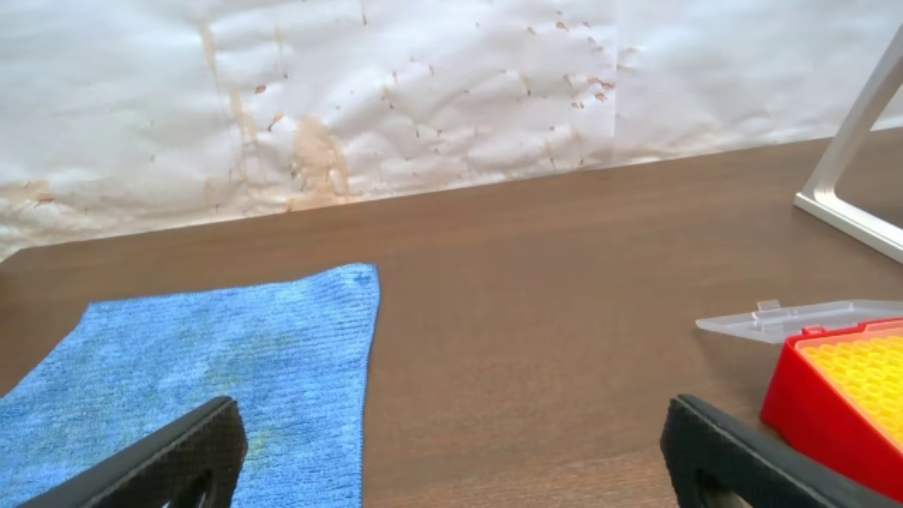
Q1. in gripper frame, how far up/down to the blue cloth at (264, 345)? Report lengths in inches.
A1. You'd move 6.5 in down.

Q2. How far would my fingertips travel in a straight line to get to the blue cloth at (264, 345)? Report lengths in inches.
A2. Around 12.9 in to the blue cloth at (264, 345).

